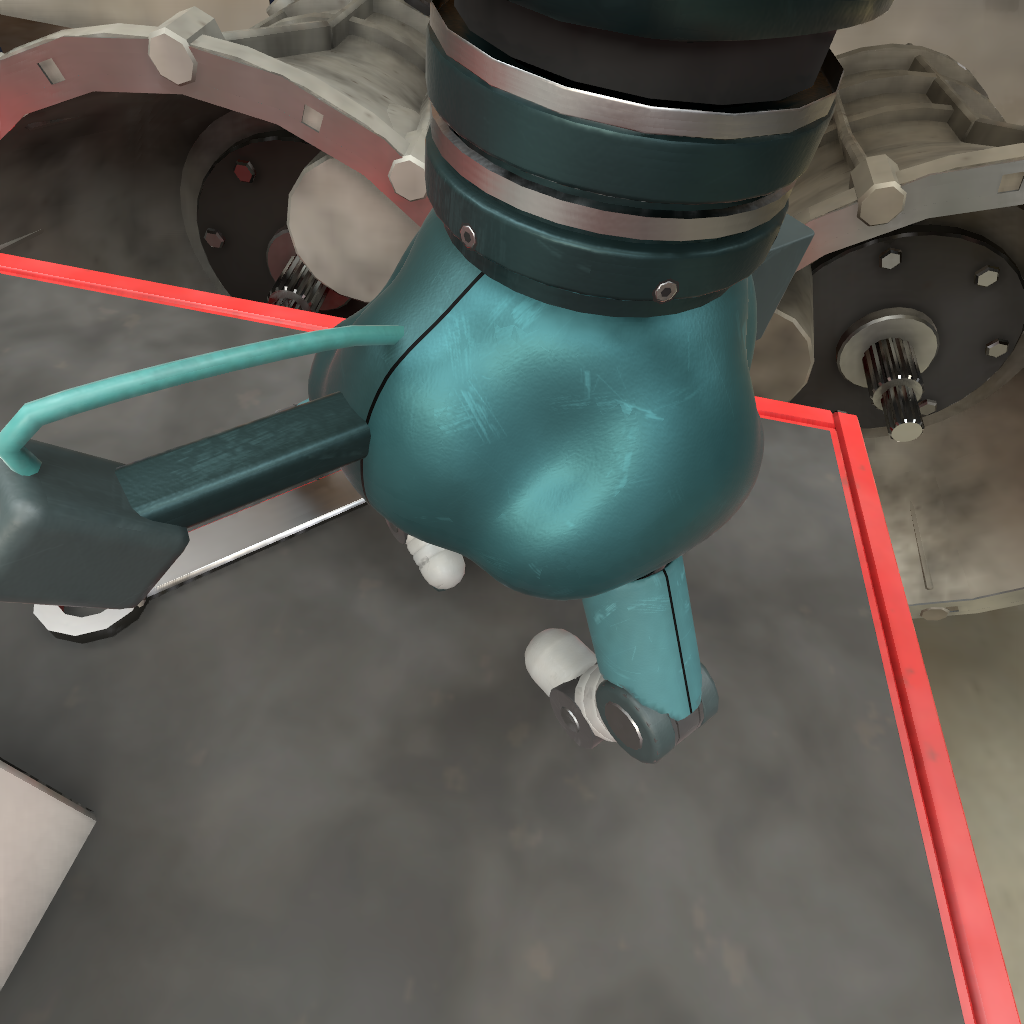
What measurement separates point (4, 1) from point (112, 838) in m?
1.86

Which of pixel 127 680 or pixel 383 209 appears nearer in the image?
pixel 127 680

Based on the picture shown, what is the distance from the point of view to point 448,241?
0.11m

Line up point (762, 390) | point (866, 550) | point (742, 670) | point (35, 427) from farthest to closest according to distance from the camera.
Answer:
point (762, 390) → point (866, 550) → point (742, 670) → point (35, 427)

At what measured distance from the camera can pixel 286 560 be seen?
0.810 feet

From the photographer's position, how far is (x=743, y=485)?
12.4 cm

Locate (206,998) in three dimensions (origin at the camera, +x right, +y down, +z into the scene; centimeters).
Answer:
(-7.9, 12.6, 16.6)

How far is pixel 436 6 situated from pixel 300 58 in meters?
0.45

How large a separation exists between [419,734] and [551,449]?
0.454ft

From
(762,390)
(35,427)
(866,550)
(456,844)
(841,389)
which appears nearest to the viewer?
(35,427)

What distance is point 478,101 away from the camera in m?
0.08

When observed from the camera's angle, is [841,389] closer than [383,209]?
No

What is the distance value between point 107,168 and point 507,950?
0.58 metres

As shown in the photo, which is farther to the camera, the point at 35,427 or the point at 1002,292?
the point at 1002,292

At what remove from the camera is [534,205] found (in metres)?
0.09

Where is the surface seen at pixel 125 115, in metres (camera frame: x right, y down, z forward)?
(-0.266, -0.273, 0.442)

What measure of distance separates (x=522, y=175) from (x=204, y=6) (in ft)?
5.42

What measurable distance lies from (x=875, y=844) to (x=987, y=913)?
0.04 meters

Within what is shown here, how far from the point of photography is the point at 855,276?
540mm

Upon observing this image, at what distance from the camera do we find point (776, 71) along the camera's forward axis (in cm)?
7.6

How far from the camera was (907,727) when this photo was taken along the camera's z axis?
0.786 ft

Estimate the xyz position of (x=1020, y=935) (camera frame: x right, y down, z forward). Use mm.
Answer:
(868, 723, 1095)

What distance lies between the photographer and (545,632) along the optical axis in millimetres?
209
